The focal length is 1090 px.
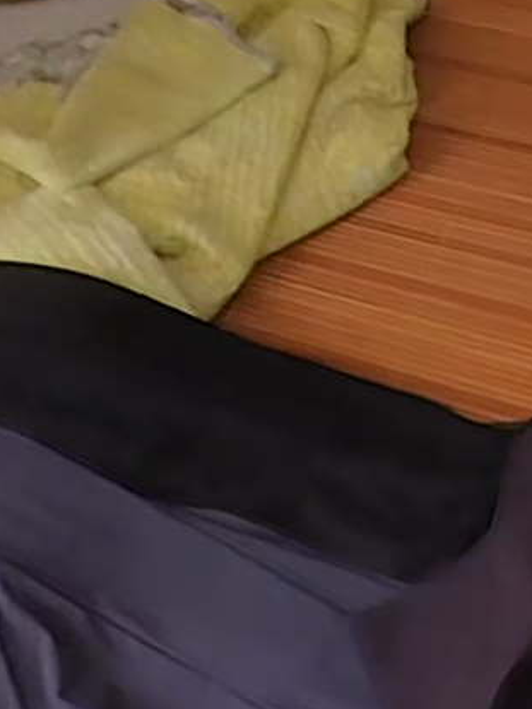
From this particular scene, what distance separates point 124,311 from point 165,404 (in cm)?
8.1

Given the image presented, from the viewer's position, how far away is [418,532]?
0.762 m

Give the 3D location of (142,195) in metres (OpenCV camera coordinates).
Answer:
(-0.100, -0.131, 0.898)

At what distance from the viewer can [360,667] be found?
0.728 metres

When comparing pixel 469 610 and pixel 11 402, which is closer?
pixel 469 610

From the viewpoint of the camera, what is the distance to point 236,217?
913mm

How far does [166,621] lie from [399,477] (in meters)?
0.186

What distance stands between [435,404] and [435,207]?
19.8 centimetres

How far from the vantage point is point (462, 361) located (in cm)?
86.7

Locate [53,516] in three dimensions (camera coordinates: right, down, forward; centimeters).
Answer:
(-14.5, 11.1, 79.0)

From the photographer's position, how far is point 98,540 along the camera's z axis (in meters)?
0.783

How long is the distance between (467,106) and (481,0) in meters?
0.142

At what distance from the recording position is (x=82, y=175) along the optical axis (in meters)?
0.903

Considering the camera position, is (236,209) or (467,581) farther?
(236,209)

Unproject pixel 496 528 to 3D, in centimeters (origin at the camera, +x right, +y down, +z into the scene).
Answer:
(14.6, 11.0, 69.3)

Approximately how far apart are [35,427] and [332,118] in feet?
1.242

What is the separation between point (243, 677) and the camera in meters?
0.742

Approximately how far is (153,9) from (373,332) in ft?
1.323

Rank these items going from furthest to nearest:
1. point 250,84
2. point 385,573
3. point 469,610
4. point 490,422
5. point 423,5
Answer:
point 423,5 > point 250,84 > point 490,422 > point 385,573 > point 469,610

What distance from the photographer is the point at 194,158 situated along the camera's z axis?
36.88 inches

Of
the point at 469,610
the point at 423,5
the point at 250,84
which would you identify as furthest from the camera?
the point at 423,5

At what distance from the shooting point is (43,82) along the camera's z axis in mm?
1057

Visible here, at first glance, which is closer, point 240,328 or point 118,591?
point 118,591
